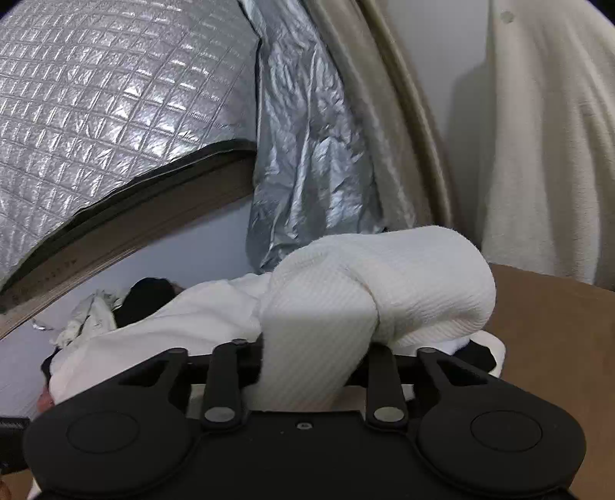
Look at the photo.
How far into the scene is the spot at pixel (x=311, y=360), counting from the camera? About 9.1 centimeters from the camera.
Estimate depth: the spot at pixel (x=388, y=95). It's roughly 77.1 centimeters from the lens.
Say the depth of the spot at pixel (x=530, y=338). The camera is 24.3 centimeters from the spot at pixel (x=530, y=338).
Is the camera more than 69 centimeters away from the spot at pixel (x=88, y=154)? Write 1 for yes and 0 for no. 0
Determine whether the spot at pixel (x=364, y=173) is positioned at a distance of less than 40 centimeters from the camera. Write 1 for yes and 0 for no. 0
